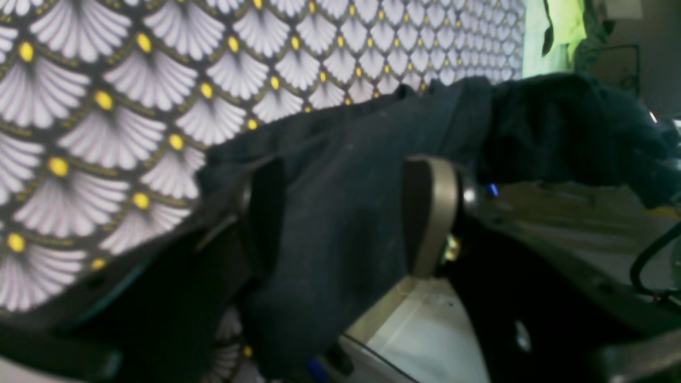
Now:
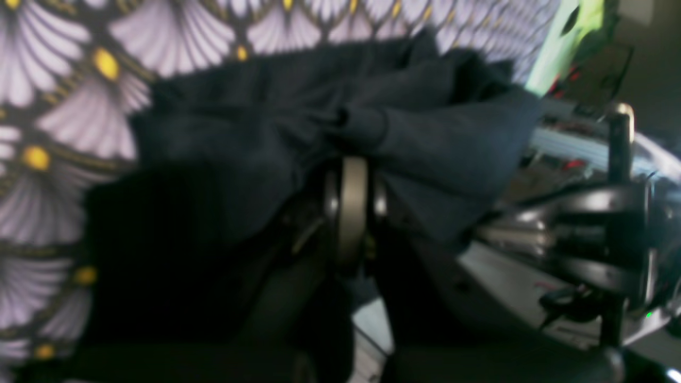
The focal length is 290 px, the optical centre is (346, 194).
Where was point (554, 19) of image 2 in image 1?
[524, 46]
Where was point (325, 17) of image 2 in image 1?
[304, 88]
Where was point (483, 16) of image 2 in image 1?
[443, 61]
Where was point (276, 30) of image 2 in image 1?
[271, 104]
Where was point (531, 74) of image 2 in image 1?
hidden
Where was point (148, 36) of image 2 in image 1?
[195, 121]
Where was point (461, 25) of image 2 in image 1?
[422, 71]
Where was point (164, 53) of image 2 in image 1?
[205, 129]
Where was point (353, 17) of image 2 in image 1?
[325, 84]
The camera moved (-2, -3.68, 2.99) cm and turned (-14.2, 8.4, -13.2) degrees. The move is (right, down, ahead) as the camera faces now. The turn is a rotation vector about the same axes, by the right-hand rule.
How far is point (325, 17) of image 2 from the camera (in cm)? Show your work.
Same point in image 1: (304, 88)
Lens distortion: small
Without the rotation = (304, 88) rotated by (14.2, -8.4, 13.2) degrees = (290, -22)
Disparity in y = -22 - 17 = -39 px
Pixels from centre = -22 - 194 = -216 px
Depth = (focal length · move down - pixels from centre · move ahead) / disparity = (290 · (-3.68) - (-216) · 2.99) / (-39) = (-1067.2 - (-645.84)) / (-39) = -421.36 / (-39) = 10.8 cm
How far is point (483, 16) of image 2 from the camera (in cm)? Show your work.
Same point in image 1: (443, 61)
Lens distortion: small
Without the rotation = (443, 61) rotated by (14.2, -8.4, 13.2) degrees = (447, -4)
Disparity in x = 447 - 483 = -36 px
Pixels from centre = 447 - 346 = 101 px
Depth = (focal length · move right - pixels from centre · move ahead) / disparity = (290 · (-2) - 101 · 2.99) / (-36) = (-580 - 301.99) / (-36) = -881.99 / (-36) = 24.5 cm
